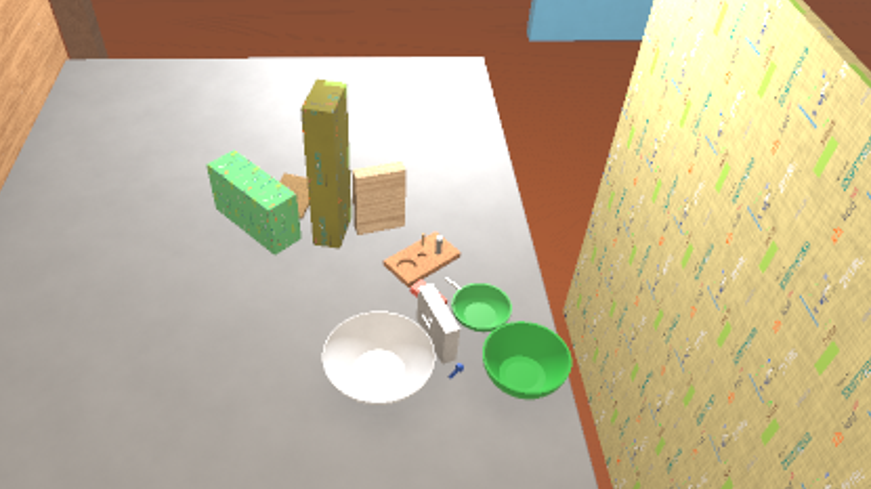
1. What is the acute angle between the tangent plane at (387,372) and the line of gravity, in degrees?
90
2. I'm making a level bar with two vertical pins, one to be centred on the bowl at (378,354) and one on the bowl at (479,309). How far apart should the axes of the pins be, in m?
0.172
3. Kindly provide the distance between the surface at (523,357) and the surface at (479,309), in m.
0.100
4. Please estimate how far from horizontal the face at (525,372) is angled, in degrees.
1
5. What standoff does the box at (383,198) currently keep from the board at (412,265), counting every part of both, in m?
0.046
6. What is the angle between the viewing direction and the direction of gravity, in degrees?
46
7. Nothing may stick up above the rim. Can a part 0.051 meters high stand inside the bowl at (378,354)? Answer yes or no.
no
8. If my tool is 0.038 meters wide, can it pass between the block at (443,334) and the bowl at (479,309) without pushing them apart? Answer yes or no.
no
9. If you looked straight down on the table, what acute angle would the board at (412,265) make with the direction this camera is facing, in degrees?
46
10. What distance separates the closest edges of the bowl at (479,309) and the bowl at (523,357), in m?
0.019
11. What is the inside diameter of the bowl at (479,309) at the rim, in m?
0.079
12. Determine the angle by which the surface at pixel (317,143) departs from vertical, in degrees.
0
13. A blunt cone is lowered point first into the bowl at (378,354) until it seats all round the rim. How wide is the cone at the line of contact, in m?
0.141
